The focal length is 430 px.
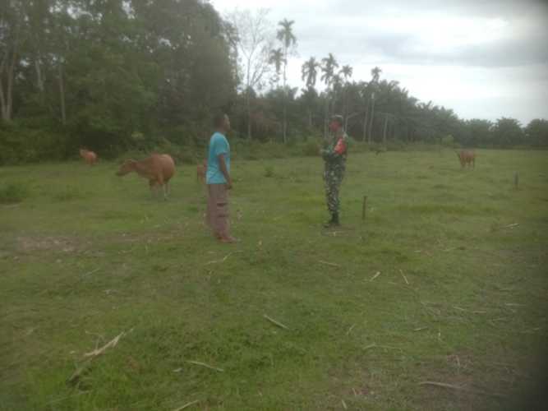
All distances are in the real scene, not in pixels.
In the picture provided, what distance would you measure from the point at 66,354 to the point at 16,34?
23151 mm

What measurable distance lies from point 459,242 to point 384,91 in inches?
1687

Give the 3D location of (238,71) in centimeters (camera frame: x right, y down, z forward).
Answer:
(-260, -983, 3173)

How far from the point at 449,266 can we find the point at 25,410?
172 inches

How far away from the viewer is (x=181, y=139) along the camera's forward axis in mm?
25812

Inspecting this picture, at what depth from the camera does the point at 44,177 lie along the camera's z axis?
1477 centimetres

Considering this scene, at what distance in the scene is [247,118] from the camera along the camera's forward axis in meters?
33.2

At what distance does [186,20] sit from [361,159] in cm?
1334

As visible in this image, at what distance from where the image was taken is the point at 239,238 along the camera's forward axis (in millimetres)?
6266

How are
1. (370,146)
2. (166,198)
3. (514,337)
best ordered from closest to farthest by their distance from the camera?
(514,337) < (166,198) < (370,146)

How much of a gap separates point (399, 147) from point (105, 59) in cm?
2612

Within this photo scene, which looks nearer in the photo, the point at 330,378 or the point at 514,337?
the point at 330,378

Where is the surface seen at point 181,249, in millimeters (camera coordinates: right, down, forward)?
(-1208, 577, 5656)

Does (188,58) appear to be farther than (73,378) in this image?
Yes

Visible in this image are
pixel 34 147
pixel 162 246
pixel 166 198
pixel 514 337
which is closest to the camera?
pixel 514 337

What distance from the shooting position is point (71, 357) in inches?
121

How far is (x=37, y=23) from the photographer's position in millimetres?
20891

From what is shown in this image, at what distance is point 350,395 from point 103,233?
199 inches

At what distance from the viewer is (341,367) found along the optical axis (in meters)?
3.00

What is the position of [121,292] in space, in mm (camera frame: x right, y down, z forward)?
(-1508, 855, 4254)

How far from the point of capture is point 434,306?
3982mm

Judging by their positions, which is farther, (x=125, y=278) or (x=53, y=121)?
(x=53, y=121)

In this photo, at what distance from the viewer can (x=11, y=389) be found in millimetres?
2717
